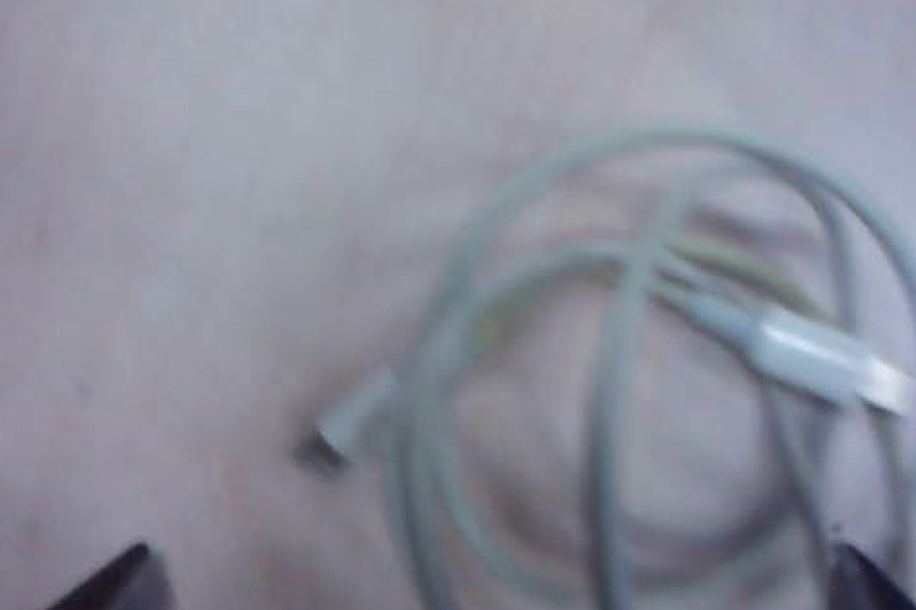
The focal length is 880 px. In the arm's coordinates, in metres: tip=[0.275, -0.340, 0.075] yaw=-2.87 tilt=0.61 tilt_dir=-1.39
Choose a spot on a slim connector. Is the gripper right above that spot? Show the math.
Slim connector: pixel (338, 436)
Going straight down, the gripper lands at: (500, 483)
Gap right in the picture ≈ -0.026 m
Gap up in the picture ≈ 0.007 m
Picture right, in the arm's axes = (cos(yaw), sin(yaw)) = (cos(-2.87), sin(-2.87)) = (-0.963, -0.268)
Picture up, in the arm's axes = (-sin(yaw), cos(yaw)) = (0.268, -0.963)
Move = gap right * picture right + gap up * picture up = -0.026 * (-0.963, -0.268) + 0.007 * (0.268, -0.963) = (0.027, 0.000) m
New position = tip + move = (0.275, -0.340) + (0.027, 0.000) = (0.302, -0.340) m
Distance to move = sqrt(0.027^2 + 0.000^2) = 0.027 m
Lined up (within 0.02 m)? 0.027 >= 0.02, so no
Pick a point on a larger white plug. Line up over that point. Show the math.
Larger white plug: pixel (823, 360)
Going straight down, the gripper lands at: (500, 483)
Gap right in the picture ≈ 0.053 m
Gap up in the picture ≈ 0.020 m
Picture right, in the arm's axes = (cos(yaw), sin(yaw)) = (cos(-2.87), sin(-2.87)) = (-0.963, -0.268)
Picture up, in the arm's axes = (-sin(yaw), cos(yaw)) = (0.268, -0.963)
Move = gap right * picture right + gap up * picture up = 0.053 * (-0.963, -0.268) + 0.020 * (0.268, -0.963) = (-0.046, -0.033) m
New position = tip + move = (0.275, -0.340) + (-0.046, -0.033) = (0.229, -0.373) m
Distance to move = sqrt((-0.046)^2 + (-0.033)^2) = 0.057 m
Already lined up (within 0.02 m)? 0.057 >= 0.02, so no
